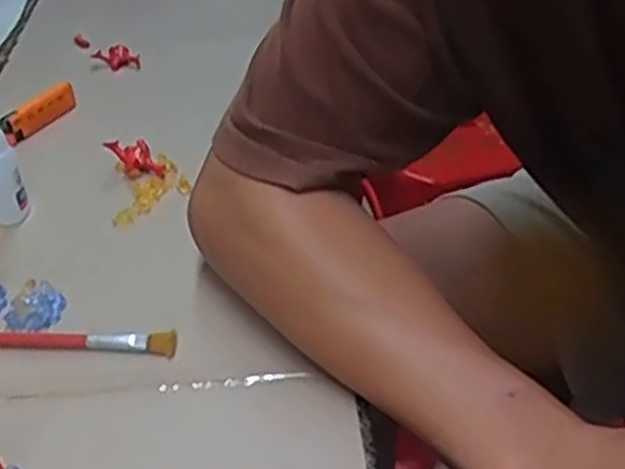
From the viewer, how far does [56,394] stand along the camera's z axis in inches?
16.43

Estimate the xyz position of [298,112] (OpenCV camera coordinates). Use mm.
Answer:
(-7, -65, 438)

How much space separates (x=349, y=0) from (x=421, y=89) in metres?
0.063

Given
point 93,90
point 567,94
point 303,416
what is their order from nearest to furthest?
point 303,416
point 567,94
point 93,90

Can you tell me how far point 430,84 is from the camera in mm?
447

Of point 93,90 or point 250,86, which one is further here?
point 93,90

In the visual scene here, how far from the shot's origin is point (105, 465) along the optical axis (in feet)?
1.245

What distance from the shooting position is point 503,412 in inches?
13.91

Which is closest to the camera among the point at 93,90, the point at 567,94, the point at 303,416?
the point at 303,416

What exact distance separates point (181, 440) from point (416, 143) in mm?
204

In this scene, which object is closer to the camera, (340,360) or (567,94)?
(340,360)

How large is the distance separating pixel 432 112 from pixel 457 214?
0.213 metres

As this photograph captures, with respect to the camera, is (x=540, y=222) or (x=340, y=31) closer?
(x=340, y=31)

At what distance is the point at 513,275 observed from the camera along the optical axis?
65.2 centimetres

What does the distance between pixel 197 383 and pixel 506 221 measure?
339 mm

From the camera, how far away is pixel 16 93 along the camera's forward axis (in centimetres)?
74.2

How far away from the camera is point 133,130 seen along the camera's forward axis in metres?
0.775

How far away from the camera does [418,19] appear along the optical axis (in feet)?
1.394

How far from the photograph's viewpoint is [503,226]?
0.633 meters

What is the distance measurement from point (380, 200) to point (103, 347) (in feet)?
2.329

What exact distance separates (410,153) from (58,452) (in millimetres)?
241

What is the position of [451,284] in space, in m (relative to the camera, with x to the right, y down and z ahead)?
(0.116, 0.042, 0.689)

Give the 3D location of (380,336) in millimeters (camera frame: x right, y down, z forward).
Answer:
(32, 49, 393)
